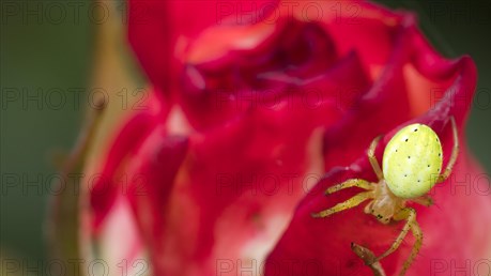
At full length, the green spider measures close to 11 mm.
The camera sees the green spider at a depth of 106 mm.
